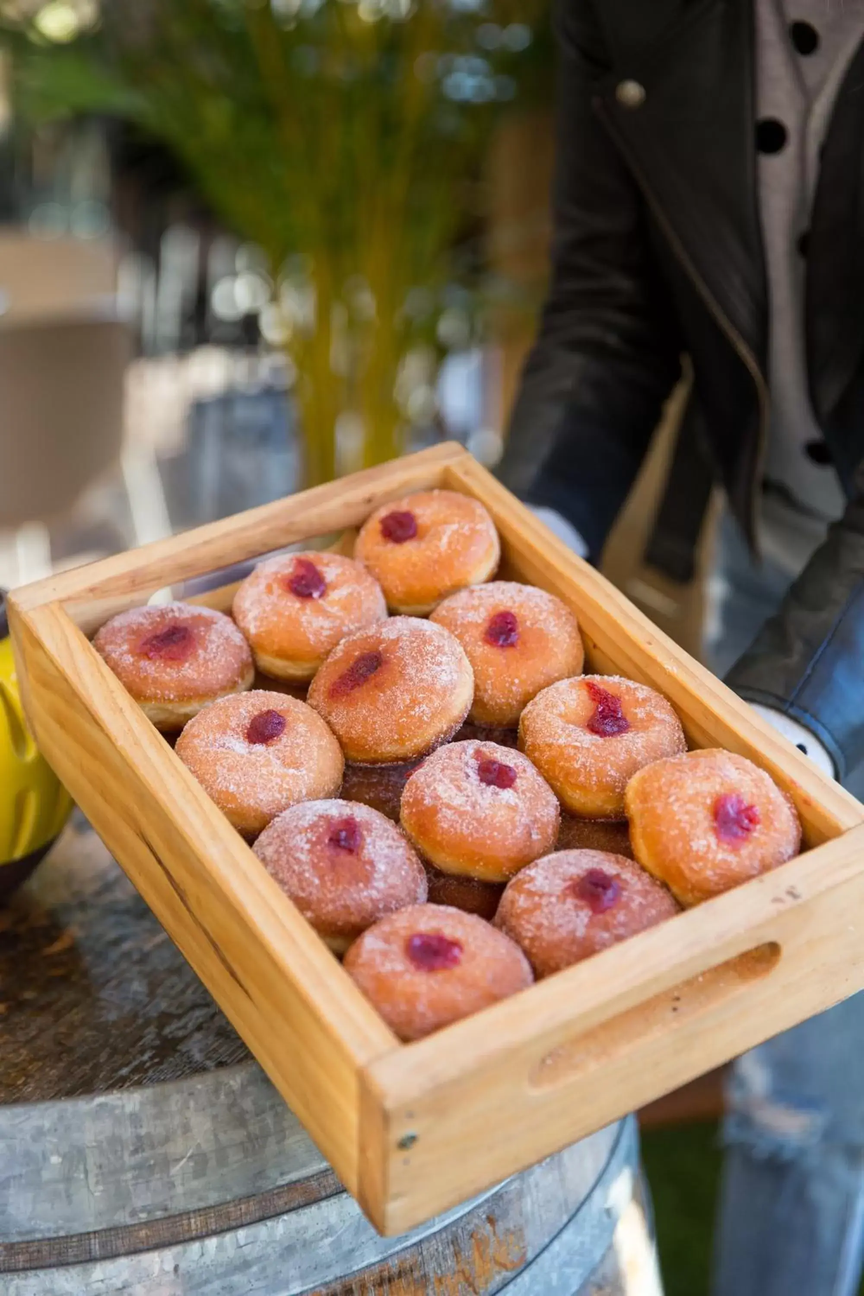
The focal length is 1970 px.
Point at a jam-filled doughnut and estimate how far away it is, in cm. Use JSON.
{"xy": [434, 967], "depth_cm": 86.8}
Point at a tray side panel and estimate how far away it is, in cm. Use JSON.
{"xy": [204, 887], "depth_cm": 92.1}
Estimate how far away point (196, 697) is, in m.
1.043
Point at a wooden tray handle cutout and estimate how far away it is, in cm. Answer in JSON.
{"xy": [655, 1016], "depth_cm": 89.5}
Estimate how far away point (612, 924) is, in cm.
89.9
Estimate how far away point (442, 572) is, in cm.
110.3
